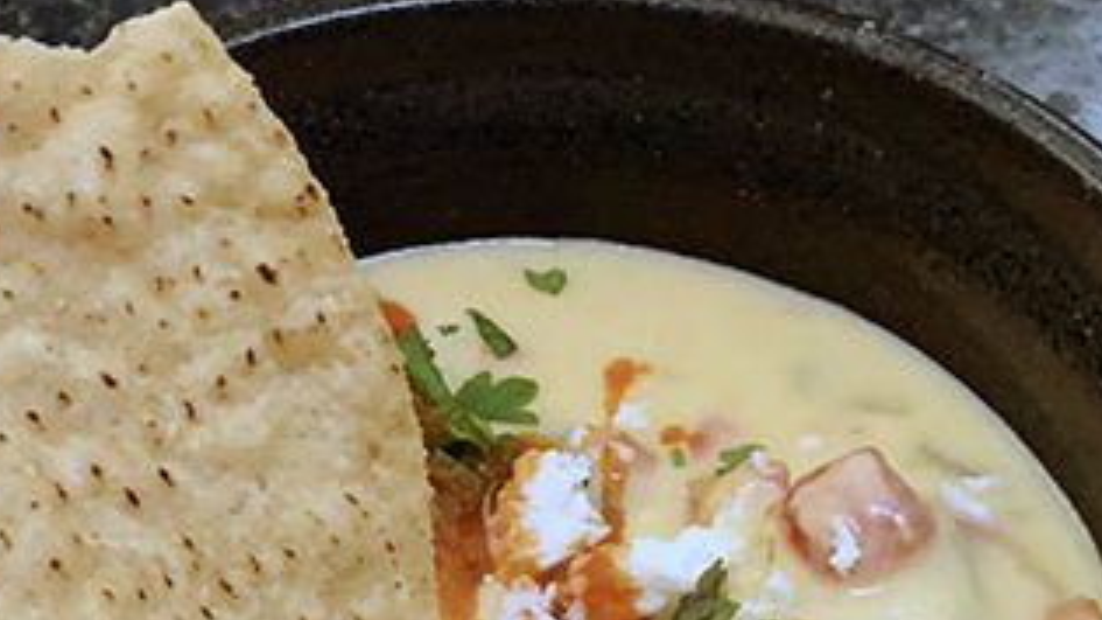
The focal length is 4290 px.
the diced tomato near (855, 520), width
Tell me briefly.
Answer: Something like 1.4 centimetres.
